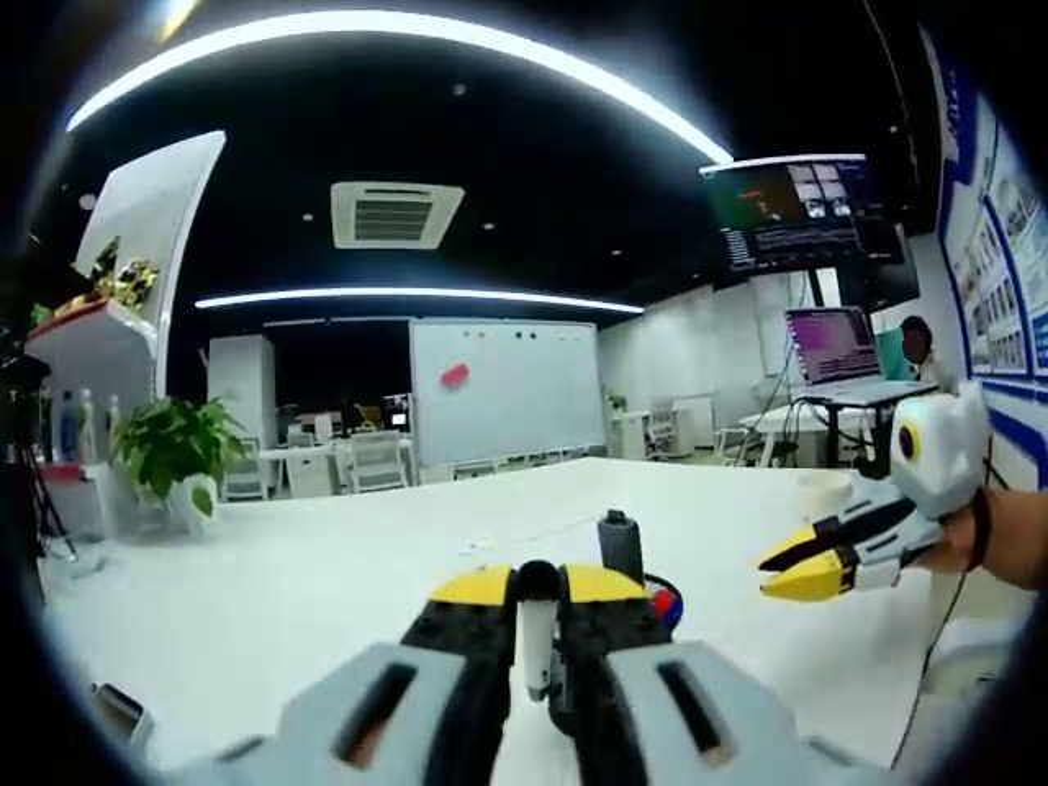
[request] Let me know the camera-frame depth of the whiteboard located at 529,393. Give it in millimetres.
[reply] Around 1494 mm.
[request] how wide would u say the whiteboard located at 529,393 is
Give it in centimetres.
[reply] 58.3 cm or so.
